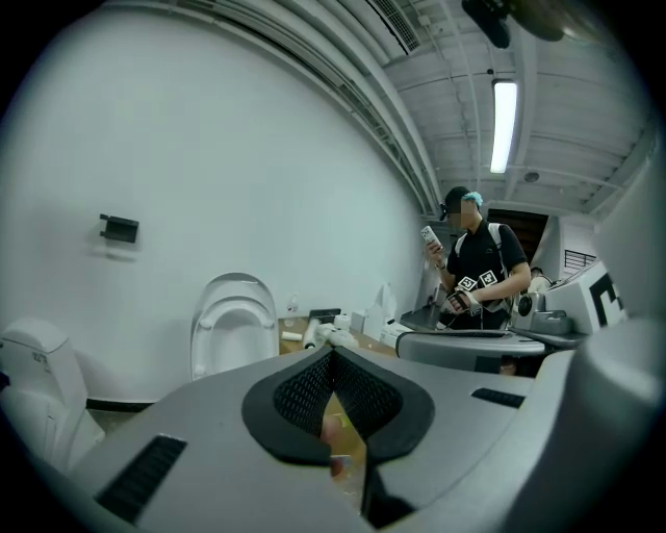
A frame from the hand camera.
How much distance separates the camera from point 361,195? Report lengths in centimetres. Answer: 145.1 cm
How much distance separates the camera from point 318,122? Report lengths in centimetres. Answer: 97.1 cm
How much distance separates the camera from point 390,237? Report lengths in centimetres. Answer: 198.7 cm
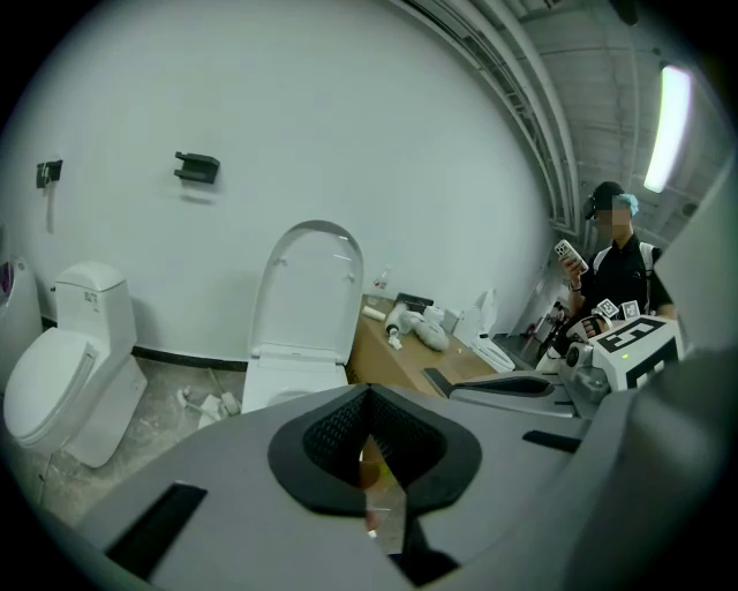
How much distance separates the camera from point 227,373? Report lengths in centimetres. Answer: 83.2 cm
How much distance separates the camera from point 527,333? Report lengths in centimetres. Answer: 356.4 cm
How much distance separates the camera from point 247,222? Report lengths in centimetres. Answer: 62.4 cm
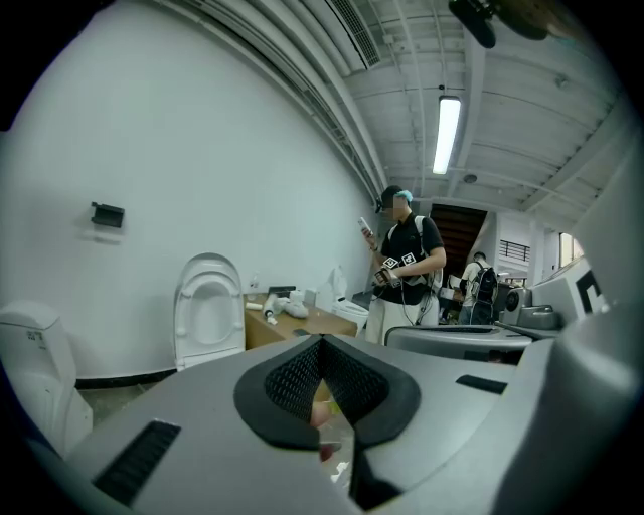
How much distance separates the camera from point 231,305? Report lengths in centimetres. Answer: 76.1 cm
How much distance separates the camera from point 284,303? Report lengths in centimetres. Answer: 104.3 cm
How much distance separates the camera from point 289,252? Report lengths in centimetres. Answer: 145.8 cm
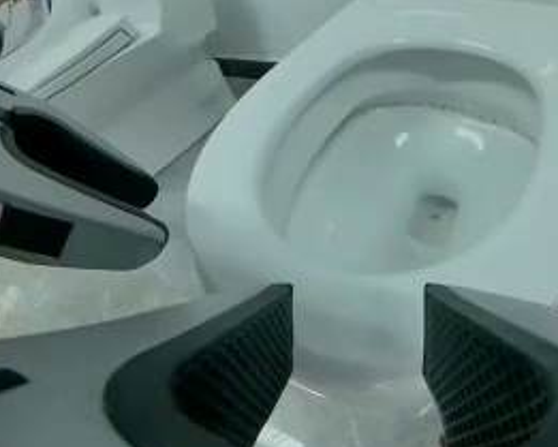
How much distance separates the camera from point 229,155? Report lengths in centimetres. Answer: 26.5 cm
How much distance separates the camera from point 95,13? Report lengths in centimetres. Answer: 139.1 cm
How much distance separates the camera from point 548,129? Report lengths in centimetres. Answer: 18.4 cm
